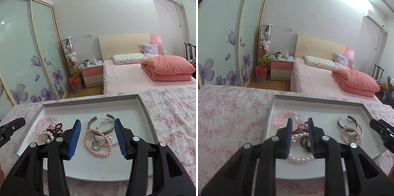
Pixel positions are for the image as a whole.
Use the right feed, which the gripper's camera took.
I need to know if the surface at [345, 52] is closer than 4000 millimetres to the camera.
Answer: Yes.
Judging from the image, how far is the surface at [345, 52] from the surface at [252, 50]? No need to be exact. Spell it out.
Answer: Two thousand one hundred seventeen millimetres.
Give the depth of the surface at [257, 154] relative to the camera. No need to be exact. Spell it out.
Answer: Sixty-two millimetres.
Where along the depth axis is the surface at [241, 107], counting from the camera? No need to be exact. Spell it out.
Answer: Two hundred thirty-nine millimetres.
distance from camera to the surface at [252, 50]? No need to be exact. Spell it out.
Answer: One thousand five hundred seventy millimetres.
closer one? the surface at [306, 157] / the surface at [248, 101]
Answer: The surface at [306, 157].
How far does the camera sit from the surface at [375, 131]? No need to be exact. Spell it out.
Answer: Two hundred seven millimetres.
